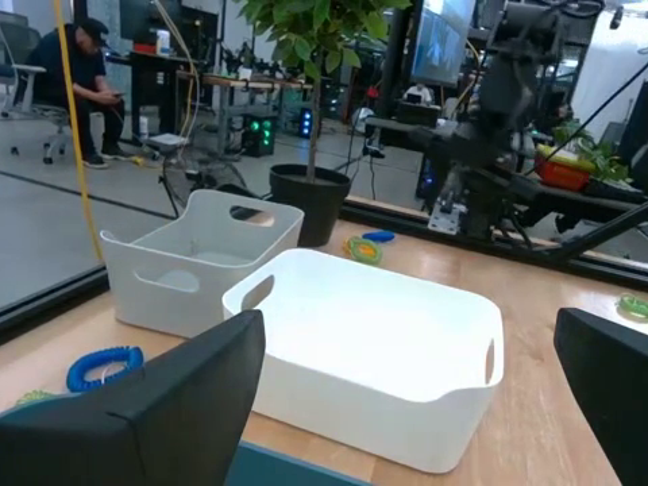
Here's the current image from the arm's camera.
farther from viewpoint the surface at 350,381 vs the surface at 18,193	the surface at 18,193
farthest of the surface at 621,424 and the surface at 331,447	the surface at 331,447
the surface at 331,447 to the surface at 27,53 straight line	4.5 m
